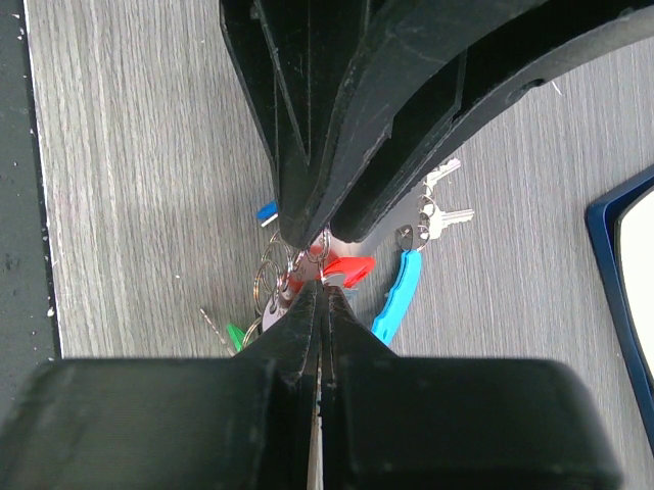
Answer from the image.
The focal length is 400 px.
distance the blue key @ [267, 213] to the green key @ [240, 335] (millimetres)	72
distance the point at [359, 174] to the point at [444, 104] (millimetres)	27
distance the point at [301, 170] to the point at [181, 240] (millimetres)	124
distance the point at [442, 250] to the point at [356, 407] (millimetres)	269
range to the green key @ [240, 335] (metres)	0.228
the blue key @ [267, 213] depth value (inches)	9.3
